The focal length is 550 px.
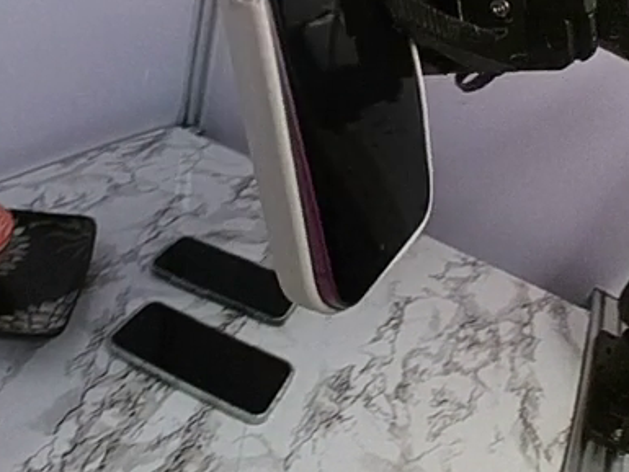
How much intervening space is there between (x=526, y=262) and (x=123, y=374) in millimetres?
581

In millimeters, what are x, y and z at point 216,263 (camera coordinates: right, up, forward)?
(-101, -29, 565)

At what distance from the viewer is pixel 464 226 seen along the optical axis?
792 mm

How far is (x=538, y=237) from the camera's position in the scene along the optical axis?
0.742 m

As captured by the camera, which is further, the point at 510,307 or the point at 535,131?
the point at 535,131

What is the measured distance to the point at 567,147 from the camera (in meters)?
0.679

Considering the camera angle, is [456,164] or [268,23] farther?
[456,164]

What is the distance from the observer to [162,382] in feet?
1.389

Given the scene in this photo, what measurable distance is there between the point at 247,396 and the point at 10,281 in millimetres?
251

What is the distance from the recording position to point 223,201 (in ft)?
2.307

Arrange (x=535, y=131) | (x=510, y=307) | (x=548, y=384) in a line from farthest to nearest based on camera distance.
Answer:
(x=535, y=131), (x=510, y=307), (x=548, y=384)

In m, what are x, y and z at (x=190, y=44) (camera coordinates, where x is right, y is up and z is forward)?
(-0.210, 0.326, 0.887)

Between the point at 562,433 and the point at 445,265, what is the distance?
275mm

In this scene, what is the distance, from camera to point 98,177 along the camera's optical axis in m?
0.688

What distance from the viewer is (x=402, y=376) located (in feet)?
1.609

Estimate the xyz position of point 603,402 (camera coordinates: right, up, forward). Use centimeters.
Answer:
(29.6, -16.9, 49.5)

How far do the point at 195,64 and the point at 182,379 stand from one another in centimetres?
64.9

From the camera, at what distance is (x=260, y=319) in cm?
51.6

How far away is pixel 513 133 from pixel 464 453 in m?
0.454

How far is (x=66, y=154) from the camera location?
733mm

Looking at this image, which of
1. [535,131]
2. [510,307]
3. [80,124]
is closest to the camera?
[510,307]

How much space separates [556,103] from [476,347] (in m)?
0.346

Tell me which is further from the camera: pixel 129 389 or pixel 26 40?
pixel 26 40
